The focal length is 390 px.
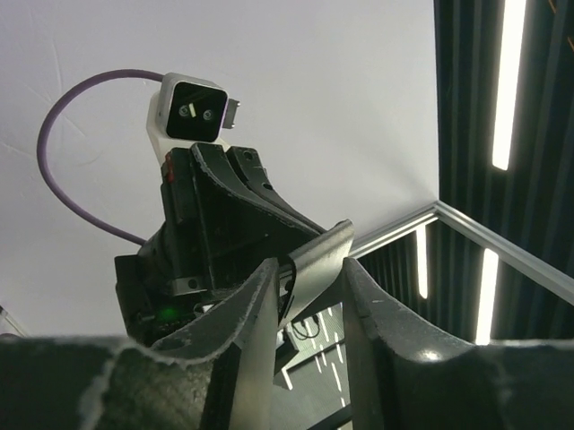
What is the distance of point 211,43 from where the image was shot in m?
0.62

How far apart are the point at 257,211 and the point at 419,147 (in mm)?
750

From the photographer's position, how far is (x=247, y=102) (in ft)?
2.24

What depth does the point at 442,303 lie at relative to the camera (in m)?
3.47

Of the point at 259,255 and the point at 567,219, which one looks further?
the point at 567,219

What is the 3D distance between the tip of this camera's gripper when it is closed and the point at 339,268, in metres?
0.04

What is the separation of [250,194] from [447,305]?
3.60 meters

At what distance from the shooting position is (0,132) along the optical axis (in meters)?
0.57

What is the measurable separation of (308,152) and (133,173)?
0.32m

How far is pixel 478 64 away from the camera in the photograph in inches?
82.17

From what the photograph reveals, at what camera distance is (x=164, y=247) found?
28.3 cm

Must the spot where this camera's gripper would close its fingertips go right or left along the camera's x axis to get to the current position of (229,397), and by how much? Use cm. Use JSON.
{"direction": "left", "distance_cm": 1.8}

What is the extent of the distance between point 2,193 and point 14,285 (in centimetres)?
16.7

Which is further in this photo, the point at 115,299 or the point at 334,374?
the point at 334,374

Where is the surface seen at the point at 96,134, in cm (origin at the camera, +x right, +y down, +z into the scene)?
(-29.3, -12.4, 61.8)

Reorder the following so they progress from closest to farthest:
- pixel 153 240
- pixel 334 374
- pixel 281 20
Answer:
pixel 153 240, pixel 281 20, pixel 334 374

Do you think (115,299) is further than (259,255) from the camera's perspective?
Yes

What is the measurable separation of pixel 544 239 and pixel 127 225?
2.31m

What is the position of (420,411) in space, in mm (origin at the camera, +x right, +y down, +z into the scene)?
(17, 25, 48)

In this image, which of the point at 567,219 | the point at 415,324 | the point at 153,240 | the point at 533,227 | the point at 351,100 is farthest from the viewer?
the point at 533,227

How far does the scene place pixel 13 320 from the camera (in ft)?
2.30

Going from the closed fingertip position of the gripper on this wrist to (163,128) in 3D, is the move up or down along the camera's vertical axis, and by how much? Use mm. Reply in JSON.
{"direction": "up", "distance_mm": 79}

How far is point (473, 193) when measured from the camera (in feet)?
8.22

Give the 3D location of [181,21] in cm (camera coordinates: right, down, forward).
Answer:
(-15.7, -29.1, 59.0)

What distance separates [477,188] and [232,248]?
8.464 ft

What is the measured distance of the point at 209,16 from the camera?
601 mm

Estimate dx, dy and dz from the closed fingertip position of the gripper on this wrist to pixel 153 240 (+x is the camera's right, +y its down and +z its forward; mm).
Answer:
(-110, 1, 155)
